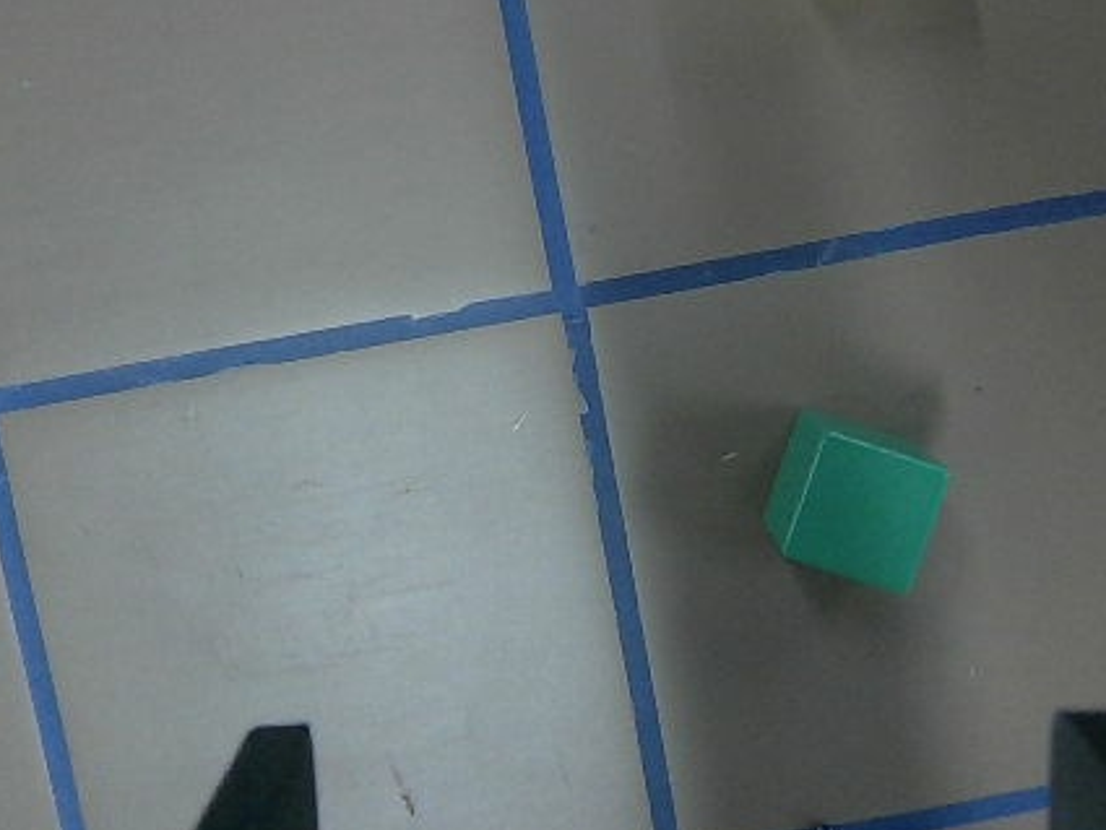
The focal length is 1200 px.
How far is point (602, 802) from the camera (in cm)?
49.7
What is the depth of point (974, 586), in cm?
48.8
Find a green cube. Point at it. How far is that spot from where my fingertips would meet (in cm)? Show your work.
Where the fingertips would meet: at (672, 743), depth ≈ 16.0 cm
Green cube: at (860, 495), depth ≈ 43.3 cm
Ahead = object depth − fingertip depth = 43.3 − 16.0 = 27.3 cm
Right of the fingertips ≈ 8.7 cm
Down from the fingertips ≈ 1.0 cm
Total distance = √(ahead² + right² + down²) = √(27.3² + 8.7² + 1.0²) = 28.7 cm
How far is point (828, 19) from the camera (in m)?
0.466
